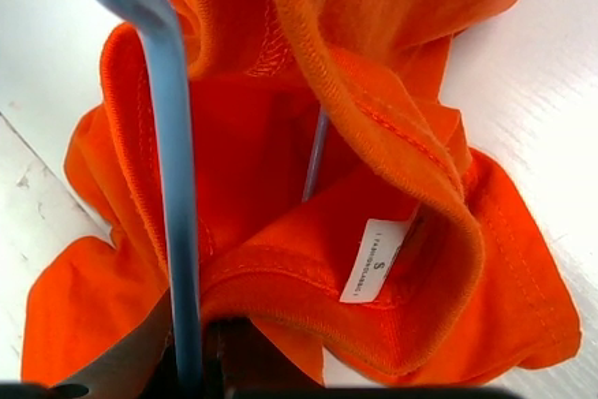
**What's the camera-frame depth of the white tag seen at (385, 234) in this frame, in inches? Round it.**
6 in

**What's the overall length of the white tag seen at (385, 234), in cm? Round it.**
2 cm

